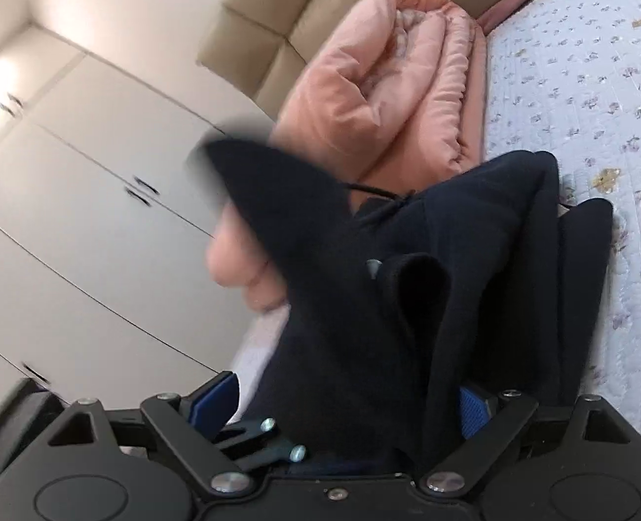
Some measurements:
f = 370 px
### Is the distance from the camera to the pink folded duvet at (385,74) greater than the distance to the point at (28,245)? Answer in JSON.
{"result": false}

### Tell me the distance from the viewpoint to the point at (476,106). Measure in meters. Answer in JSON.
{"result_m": 0.370}

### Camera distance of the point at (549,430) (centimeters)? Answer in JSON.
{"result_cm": 7.2}

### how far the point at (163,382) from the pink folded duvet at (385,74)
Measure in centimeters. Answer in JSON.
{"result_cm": 128.4}

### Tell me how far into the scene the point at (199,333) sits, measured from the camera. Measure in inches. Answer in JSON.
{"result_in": 53.5}

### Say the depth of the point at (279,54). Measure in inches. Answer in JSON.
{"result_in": 35.6}

